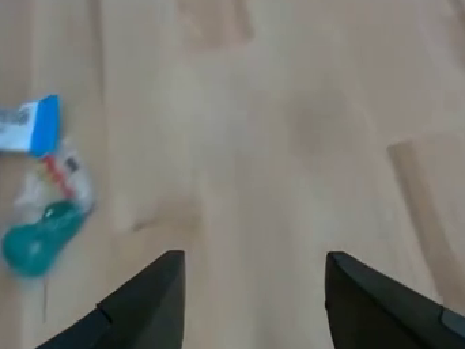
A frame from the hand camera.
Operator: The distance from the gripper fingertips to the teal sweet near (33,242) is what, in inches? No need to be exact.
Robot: 5in
